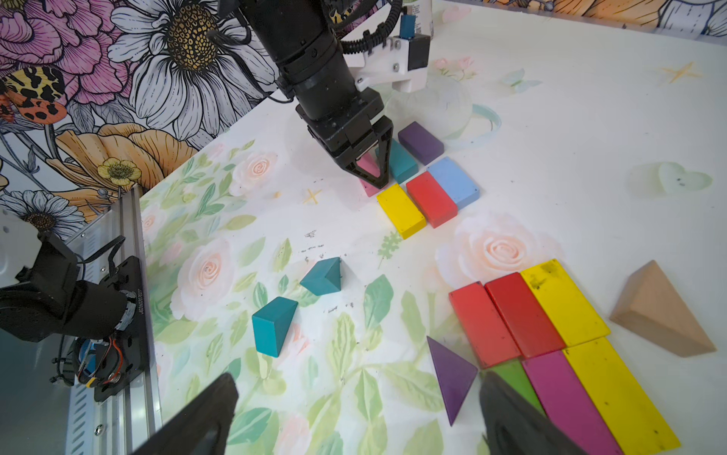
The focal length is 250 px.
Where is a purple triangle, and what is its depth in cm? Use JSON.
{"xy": [453, 374], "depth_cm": 18.6}
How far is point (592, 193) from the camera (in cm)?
24.1
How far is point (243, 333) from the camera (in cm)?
29.3
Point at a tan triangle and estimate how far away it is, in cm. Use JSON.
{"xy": [657, 315], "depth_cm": 16.6}
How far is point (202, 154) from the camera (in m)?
0.52
